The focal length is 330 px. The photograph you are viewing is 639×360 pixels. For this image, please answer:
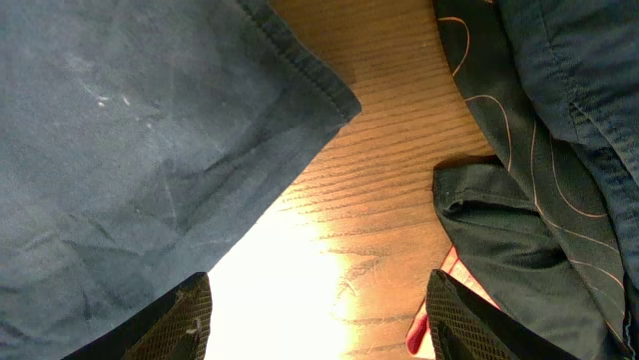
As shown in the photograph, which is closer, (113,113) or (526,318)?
(113,113)

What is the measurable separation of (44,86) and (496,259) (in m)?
0.28

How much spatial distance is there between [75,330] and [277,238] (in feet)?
0.46

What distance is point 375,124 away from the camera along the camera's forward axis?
0.19 meters

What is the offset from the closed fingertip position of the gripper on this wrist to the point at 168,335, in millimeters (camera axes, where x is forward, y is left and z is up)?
(-23, 33, 0)

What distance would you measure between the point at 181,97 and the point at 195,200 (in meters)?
0.06

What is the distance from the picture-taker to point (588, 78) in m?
0.16

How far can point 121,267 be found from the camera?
194 millimetres

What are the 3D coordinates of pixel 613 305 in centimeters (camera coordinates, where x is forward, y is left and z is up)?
(18.7, -17.3, -7.4)

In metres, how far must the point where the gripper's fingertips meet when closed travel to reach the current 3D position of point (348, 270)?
0.12

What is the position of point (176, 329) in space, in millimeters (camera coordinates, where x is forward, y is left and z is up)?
(75, 33, -35)

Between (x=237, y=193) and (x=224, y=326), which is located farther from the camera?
(x=224, y=326)

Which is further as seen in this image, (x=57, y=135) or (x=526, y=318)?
(x=526, y=318)

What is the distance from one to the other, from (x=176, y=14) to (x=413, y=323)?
0.782 ft

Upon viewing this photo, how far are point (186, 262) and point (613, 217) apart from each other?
0.802 ft

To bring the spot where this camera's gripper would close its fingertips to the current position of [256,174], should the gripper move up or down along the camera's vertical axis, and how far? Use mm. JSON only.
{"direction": "up", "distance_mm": 37}

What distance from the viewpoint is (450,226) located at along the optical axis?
0.20 meters

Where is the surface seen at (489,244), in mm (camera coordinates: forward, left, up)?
(199, -107, -41)

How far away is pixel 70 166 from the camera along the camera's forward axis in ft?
0.59

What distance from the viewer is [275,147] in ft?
0.60

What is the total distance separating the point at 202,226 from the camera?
190mm

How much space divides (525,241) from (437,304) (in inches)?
5.79

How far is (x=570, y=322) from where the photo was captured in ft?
0.66

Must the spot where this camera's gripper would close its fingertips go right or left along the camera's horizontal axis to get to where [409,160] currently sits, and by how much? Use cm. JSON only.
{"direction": "right", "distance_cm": 5.7}

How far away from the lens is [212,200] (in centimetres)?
18.7
